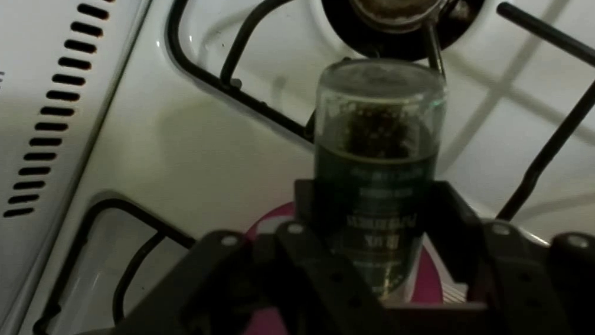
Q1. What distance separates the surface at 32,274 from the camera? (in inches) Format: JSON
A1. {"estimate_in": 12.6}

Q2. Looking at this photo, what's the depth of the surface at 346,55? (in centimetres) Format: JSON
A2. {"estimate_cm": 27.8}

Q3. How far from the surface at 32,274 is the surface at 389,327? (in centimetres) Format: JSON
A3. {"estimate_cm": 32.5}

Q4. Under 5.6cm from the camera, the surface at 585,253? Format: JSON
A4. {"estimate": false}

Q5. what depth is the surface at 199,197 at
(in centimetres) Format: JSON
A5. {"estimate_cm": 29.8}

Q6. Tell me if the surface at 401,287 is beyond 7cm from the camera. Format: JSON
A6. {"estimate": true}

